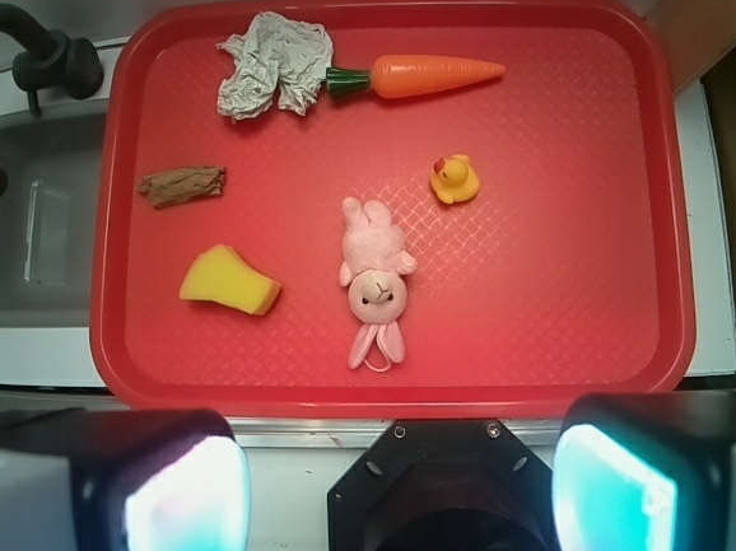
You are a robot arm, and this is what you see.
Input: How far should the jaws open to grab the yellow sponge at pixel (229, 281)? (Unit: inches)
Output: Around 1.4 in.
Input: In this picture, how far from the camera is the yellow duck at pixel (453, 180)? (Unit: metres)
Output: Around 0.275 m.
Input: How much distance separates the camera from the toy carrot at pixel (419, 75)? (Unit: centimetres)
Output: Around 28.7 cm.
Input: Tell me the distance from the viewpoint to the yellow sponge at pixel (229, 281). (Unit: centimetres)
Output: Around 26.4 cm.
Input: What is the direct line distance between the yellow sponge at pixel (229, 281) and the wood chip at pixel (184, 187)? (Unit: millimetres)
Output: Around 82 mm.
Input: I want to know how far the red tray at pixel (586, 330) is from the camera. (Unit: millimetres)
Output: Around 282 mm.
